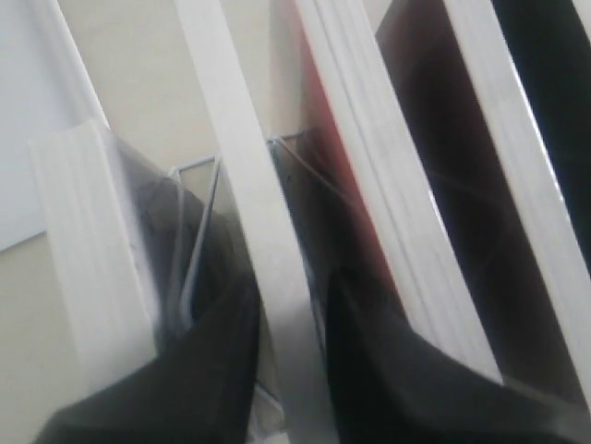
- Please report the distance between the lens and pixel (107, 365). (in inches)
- 4.0 inches
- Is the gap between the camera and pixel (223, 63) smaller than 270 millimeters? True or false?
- True
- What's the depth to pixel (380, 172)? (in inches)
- 4.1 inches
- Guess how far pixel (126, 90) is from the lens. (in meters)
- 0.335 meters
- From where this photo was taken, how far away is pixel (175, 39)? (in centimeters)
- 33.9 centimeters
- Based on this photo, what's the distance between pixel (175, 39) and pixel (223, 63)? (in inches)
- 9.8 inches
